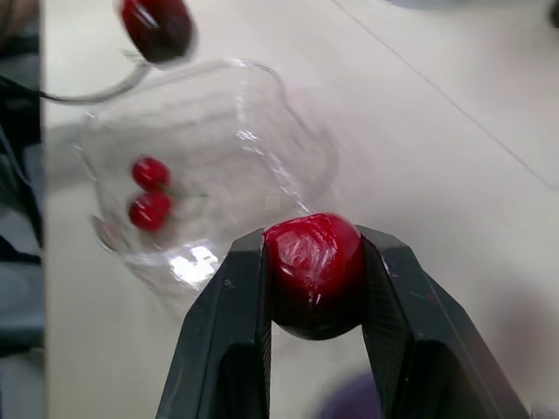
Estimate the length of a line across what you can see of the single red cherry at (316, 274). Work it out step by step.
Actual span ≈ 3.0 cm
Endpoints: (311, 214), (322, 339)
Apparent span = sqrt((322 - 311)^2 + (339 - 214)^2) = 125 px
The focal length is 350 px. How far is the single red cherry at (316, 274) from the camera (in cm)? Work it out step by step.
Distance from the camera = focal length * actual span / apparent span = 350 * 3.0 / 125 = 8.4 cm
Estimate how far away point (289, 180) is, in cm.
28.5
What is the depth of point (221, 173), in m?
0.299
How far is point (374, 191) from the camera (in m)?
0.268
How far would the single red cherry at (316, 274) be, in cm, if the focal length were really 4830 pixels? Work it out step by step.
Distance from the camera = focal length * actual span / apparent span = 4830 * 3.0 / 125 = 115.9 cm
